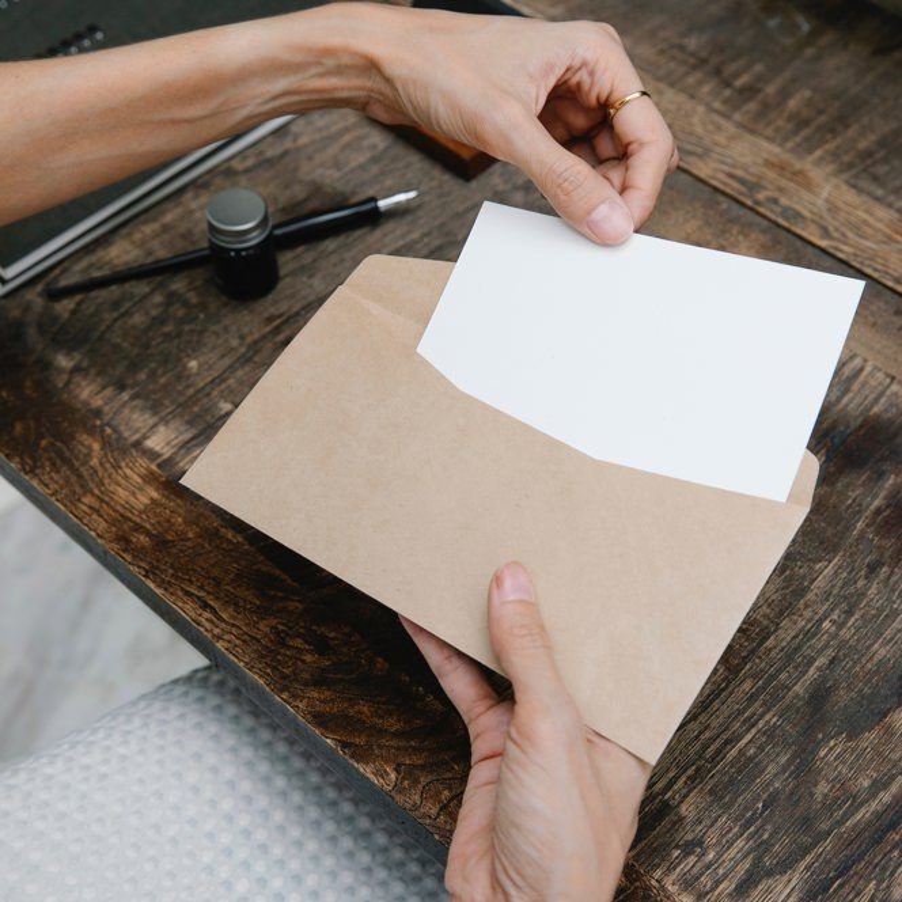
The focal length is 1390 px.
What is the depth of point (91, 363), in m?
0.59
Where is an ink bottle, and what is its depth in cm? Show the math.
Location: (242, 243)
Opposite edges: (231, 188), (251, 299)
Size in pixels = sqrt((251 - 231)^2 + (299 - 188)^2) = 113 px
Physical size ≈ 4.7 cm
Depth = focal length * physical size / size in pixels = 1390 * 4.7 / 113 = 57.8 cm
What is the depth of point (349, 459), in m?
0.50
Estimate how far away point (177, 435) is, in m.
0.57
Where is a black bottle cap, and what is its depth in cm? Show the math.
Location: (237, 218)
Opposite edges: (207, 218), (268, 218)
Size in pixels = 268 - 207 = 61 px
Physical size ≈ 2.5 cm
Depth = focal length * physical size / size in pixels = 1390 * 2.5 / 61 = 57.0 cm
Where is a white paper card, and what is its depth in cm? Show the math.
Location: (643, 349)
Opposite edges: (443, 300), (822, 390)
Size in pixels = sqrt((822 - 443)^2 + (390 - 300)^2) = 390 px
Physical size ≈ 14.2 cm
Depth = focal length * physical size / size in pixels = 1390 * 14.2 / 390 = 50.6 cm
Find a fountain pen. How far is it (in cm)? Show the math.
Location: (280, 239)
Opposite edges: (46, 294), (419, 193)
Size in pixels = sqrt((419 - 46)^2 + (294 - 193)^2) = 386 px
Physical size ≈ 17.0 cm
Depth = focal length * physical size / size in pixels = 1390 * 17.0 / 386 = 61.2 cm
